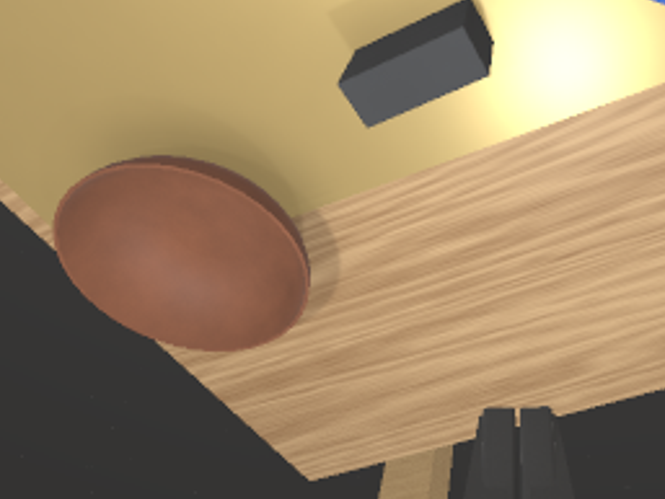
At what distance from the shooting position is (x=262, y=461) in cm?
235.1

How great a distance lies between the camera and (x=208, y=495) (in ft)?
8.351

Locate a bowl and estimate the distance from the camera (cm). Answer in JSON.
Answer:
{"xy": [185, 252], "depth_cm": 60.0}

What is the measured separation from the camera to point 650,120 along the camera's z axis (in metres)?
0.421

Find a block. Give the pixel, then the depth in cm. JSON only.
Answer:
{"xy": [417, 63], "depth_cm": 38.4}

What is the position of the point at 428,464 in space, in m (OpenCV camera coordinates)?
(0.278, 0.581, 1.844)

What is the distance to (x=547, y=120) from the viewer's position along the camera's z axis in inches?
17.36

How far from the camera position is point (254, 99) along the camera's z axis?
1.616 ft

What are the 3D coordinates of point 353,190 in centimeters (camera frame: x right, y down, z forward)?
(2.1, -4.7, 52.3)

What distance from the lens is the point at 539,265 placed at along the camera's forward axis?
0.528 metres

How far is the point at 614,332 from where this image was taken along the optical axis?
55.6 cm

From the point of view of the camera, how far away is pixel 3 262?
196.6 centimetres
